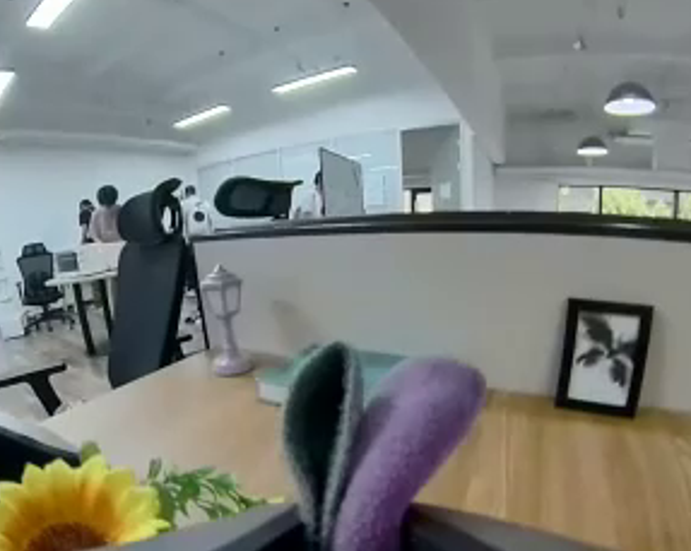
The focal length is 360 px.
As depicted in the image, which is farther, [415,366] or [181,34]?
[181,34]

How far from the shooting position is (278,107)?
564.0 centimetres

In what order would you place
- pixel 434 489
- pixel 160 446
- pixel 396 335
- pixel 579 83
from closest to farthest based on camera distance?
pixel 434 489 → pixel 160 446 → pixel 396 335 → pixel 579 83

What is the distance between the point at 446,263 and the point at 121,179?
21.106ft

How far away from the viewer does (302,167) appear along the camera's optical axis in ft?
18.510

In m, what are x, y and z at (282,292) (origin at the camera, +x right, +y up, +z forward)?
(-0.118, -0.031, 0.675)

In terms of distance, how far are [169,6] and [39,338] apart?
13.587 ft

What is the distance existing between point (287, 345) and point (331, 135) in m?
5.225

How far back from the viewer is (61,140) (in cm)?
455.5

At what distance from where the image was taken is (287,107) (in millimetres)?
5620

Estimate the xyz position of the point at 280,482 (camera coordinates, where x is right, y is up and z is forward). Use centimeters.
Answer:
(-6.9, -21.4, 33.5)

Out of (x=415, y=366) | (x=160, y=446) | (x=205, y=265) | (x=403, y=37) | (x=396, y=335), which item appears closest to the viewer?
(x=415, y=366)

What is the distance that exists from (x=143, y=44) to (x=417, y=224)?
195.66 inches

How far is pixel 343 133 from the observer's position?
5.298 m

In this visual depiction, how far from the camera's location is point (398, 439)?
0.293ft

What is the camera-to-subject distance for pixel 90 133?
4.820 m

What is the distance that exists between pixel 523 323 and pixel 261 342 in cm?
49.4

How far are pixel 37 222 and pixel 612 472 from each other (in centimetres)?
628.5

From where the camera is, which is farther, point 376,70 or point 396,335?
point 376,70

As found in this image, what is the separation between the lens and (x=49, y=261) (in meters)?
4.178

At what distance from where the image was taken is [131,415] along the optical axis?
1.559ft

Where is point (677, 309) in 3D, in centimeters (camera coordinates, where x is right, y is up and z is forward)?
(44.1, -3.2, 37.8)

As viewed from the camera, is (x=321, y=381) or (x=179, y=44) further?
(x=179, y=44)
